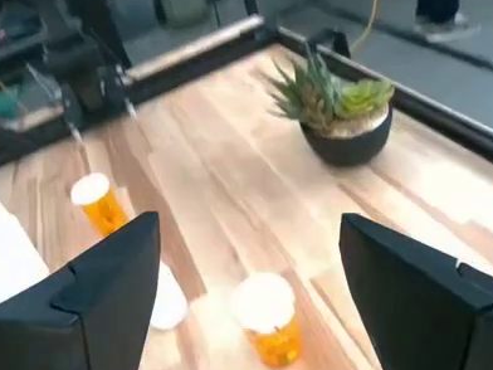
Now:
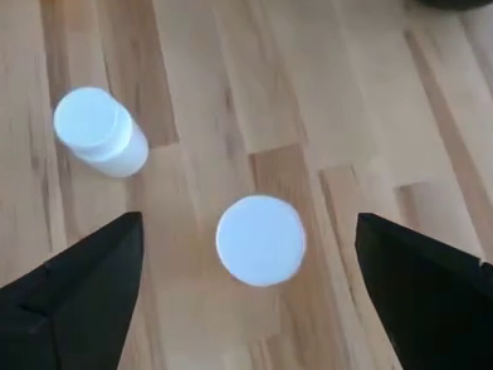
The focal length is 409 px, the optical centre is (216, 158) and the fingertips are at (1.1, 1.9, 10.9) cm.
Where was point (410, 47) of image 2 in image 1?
[345, 191]
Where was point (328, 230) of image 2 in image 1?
[332, 318]
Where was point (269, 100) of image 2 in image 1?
[261, 246]
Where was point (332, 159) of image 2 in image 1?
[317, 268]
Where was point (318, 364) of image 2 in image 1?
out of view
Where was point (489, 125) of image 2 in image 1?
[417, 215]
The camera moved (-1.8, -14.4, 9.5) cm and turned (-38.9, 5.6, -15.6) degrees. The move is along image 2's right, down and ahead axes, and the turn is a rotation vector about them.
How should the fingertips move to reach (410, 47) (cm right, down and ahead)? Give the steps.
In image 1: (345, 191)
Lens distortion: small
With the camera's turn undone = (345, 191) rotated by (38.9, -5.6, 15.6) degrees = (346, -76)
Disparity in y = -76 - 47 = -123 px
Pixels from centre = -76 - 158 = -234 px
Depth = (focal length * move down - pixels from centre * move ahead) / disparity = (409 * (-14.4) - (-234) * 9.5) / (-123) = (-5889.6 - (-2223)) / (-123) = -3666.6 / (-123) = 29.8 cm
Right of the camera: about 14.3 cm
Down from the camera: about -8.2 cm
Offset = (right, down, depth) - fingertips = (14.3, -8.2, 29.8) - (1.1, 1.9, 10.9) = (13.2, -10.1, 18.9) cm
Between the fingers? no
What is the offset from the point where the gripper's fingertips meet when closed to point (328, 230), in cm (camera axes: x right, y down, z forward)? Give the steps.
In image 1: (332, 318)
Lens distortion: small
With the camera's turn undone = (332, 318) rotated by (38.9, -5.6, 15.6) degrees = (278, 51)
Disparity in y = 51 - 230 = -179 px
Pixels from centre = 51 - 158 = -107 px
Depth = (focal length * move down - pixels from centre * move ahead) / disparity = (409 * (-14.4) - (-107) * 9.5) / (-179) = (-5889.6 - (-1016.5)) / (-179) = -4873.1 / (-179) = 27.2 cm
Right of the camera = (x - centre x) * depth / focal length = (328 - 216) * 27.2 / 409 = 7.4 cm
Down from the camera = (y - centre y) * depth / focal length = (230 - 158) * 27.2 / 409 = 4.8 cm
Offset = (right, down, depth) - fingertips = (7.4, 4.8, 27.2) - (1.1, 1.9, 10.9) = (6.3, 2.9, 16.3) cm
Between the fingers? no
